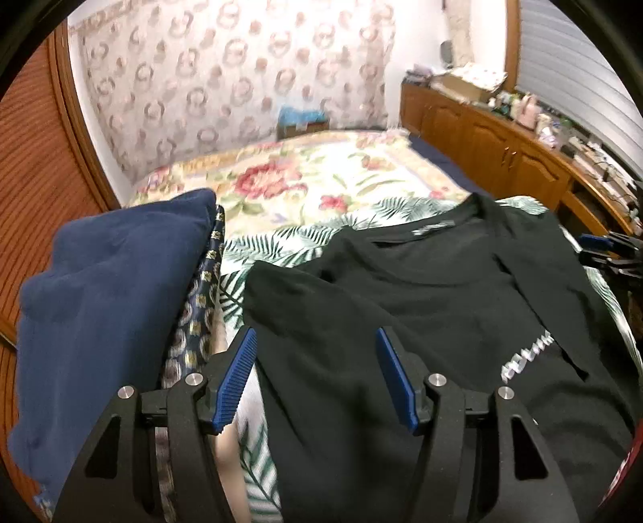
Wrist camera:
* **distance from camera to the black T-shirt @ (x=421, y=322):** 17.7 cm.
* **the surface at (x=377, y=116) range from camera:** 169.1 cm.
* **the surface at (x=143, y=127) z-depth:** 125.5 cm.
